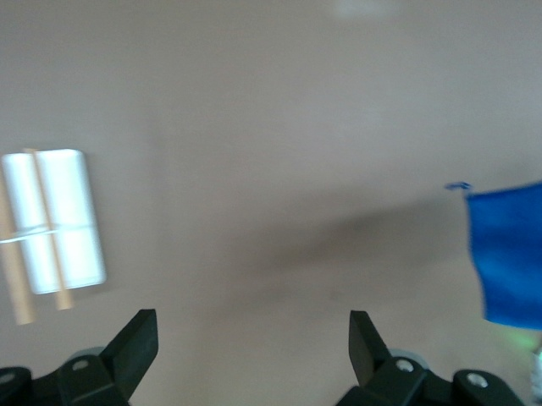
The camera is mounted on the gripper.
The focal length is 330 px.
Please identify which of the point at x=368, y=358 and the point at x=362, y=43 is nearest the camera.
The closer one is the point at x=368, y=358.
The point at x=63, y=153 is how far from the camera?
Around 545mm.
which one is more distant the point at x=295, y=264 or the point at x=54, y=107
The point at x=295, y=264 is further away.
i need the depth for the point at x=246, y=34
It's roughly 614mm from the lens.
